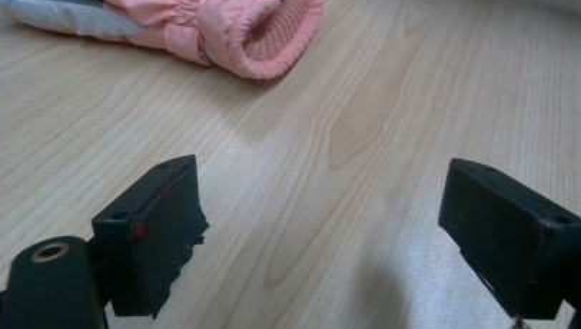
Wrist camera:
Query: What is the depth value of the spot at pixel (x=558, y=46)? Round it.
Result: The distance from the camera to the spot at pixel (x=558, y=46) is 20 centimetres.
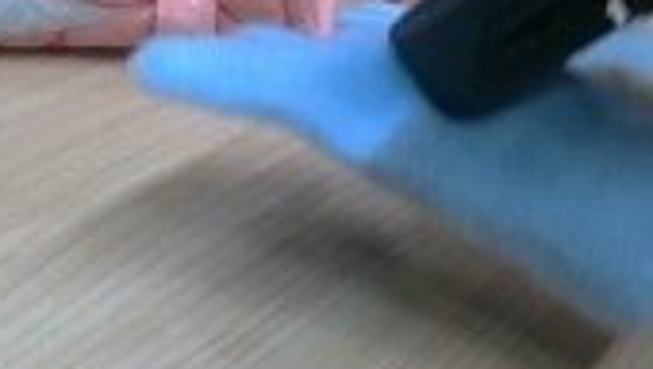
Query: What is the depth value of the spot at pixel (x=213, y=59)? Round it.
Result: The distance from the camera to the spot at pixel (x=213, y=59) is 19 centimetres.
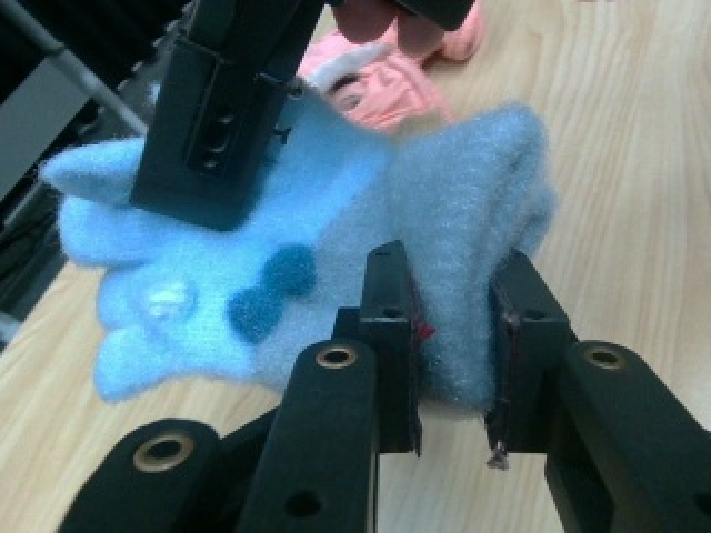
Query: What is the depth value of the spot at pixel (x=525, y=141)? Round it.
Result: The distance from the camera to the spot at pixel (x=525, y=141) is 9 centimetres.
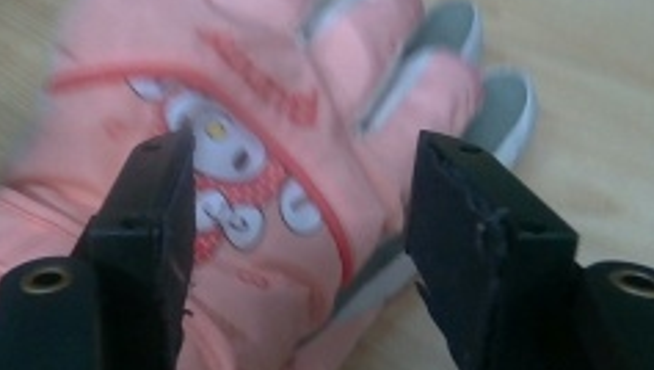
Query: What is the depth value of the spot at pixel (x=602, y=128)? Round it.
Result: The distance from the camera to the spot at pixel (x=602, y=128) is 22 centimetres.
